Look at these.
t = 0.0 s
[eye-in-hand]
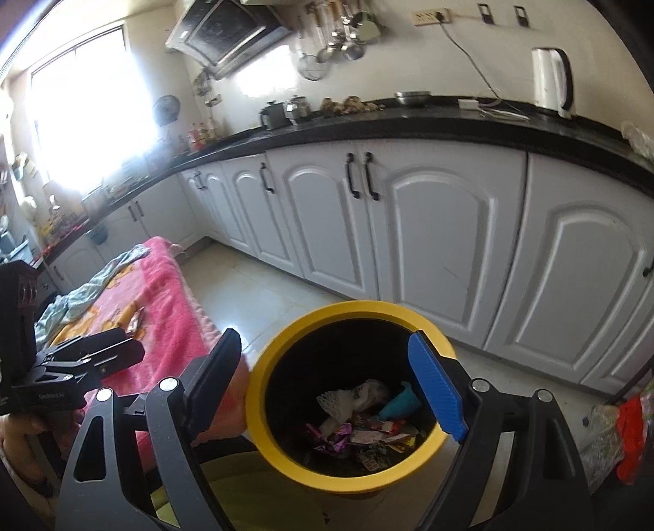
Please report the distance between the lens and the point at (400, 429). Approximately 13.4 in.
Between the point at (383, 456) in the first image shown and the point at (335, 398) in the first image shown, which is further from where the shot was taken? The point at (335, 398) in the first image shown.
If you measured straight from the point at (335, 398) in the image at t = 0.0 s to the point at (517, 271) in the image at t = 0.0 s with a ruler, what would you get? Approximately 19.0 in.
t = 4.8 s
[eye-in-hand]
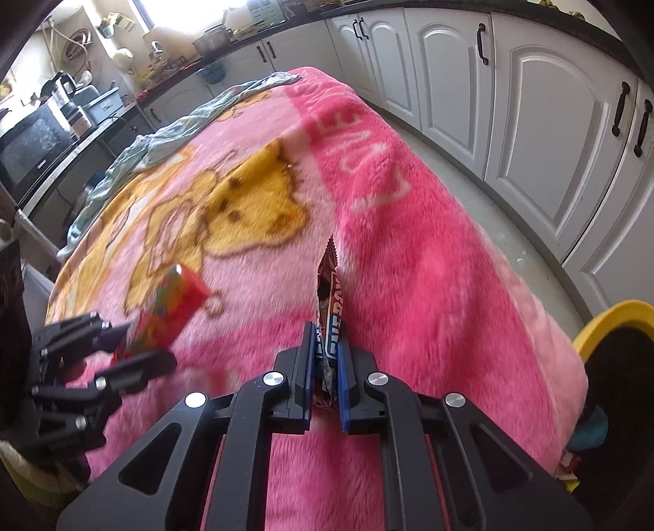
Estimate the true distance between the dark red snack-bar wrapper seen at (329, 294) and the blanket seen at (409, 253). Approximately 2.1 in.
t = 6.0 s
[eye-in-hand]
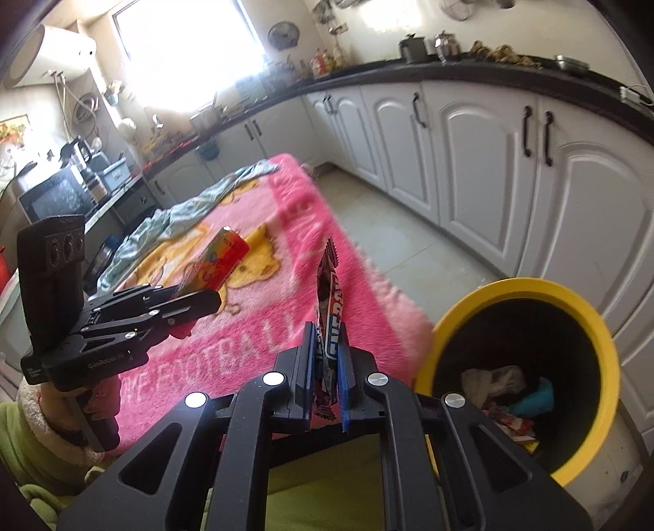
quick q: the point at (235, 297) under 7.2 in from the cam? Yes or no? No.
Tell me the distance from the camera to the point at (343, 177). Approximately 69.7 in.
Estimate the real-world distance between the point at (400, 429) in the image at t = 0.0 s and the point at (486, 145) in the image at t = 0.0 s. Approximately 20.7 in.
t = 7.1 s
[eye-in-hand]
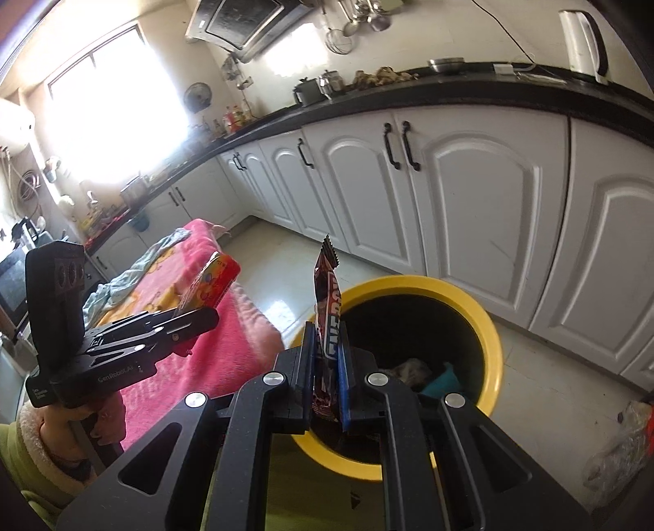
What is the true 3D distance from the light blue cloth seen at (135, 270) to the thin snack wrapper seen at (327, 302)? Approximately 33.5 in.
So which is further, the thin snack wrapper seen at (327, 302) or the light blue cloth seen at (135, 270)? The light blue cloth.
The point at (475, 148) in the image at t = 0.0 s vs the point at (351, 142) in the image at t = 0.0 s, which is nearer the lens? The point at (475, 148) in the image at t = 0.0 s.
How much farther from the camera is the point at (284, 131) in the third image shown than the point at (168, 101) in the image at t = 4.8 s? 21.3 in.
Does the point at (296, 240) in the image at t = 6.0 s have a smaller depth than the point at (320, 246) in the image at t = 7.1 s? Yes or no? Yes.
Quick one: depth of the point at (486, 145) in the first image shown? Approximately 13.9 in.
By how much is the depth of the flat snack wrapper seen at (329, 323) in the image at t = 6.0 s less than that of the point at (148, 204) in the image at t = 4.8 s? 7.2 in.
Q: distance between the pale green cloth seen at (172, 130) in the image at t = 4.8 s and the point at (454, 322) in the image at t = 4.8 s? Approximately 25.0 in.
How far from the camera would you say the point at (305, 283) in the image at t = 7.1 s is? Approximately 49.9 in.
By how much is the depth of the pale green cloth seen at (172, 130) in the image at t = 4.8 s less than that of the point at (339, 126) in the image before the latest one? 34.6 in.
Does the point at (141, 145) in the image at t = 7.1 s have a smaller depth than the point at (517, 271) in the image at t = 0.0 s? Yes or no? No.
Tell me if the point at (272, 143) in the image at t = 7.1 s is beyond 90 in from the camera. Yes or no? No.
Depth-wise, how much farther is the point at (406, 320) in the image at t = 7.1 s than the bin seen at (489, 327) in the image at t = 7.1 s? Approximately 5.4 in.
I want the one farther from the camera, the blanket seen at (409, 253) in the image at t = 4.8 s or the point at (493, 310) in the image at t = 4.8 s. The blanket seen at (409, 253) in the image at t = 4.8 s.
